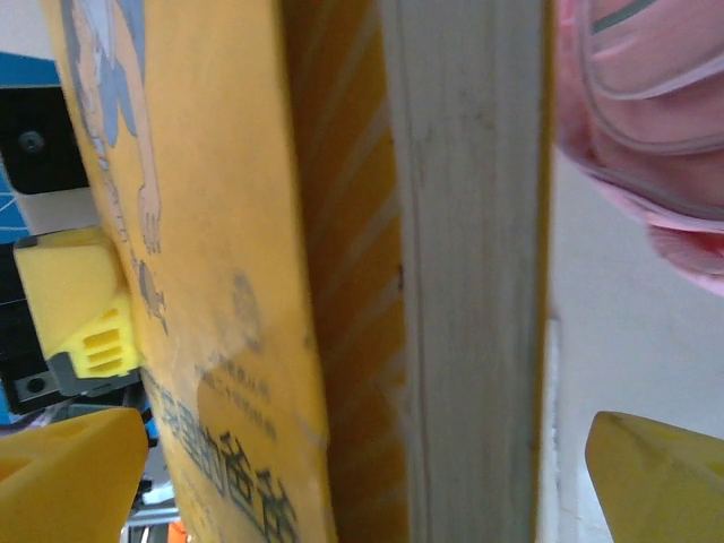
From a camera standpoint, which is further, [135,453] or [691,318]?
[691,318]

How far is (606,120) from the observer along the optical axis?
0.248 metres

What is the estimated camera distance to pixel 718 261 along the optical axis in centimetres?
19.4

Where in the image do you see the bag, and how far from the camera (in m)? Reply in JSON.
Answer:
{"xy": [645, 136], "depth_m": 0.228}

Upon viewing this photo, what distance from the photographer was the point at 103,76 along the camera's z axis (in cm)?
8.9

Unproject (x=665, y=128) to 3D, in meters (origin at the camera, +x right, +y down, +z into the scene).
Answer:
(0.152, -0.071, 0.219)

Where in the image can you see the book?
[226, 226]

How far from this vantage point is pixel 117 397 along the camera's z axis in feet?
0.907

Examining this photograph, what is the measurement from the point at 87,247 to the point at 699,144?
25.2 cm

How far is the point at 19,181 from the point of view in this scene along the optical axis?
17.8cm

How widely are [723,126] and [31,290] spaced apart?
27.5cm

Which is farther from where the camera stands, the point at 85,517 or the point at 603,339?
the point at 603,339

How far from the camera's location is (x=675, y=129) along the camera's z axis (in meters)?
0.214

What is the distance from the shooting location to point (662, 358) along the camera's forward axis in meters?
0.280

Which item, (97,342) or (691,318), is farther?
(691,318)

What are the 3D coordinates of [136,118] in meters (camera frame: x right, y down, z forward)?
(-0.039, -0.027, 0.078)

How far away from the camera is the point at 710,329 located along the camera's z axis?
253 mm
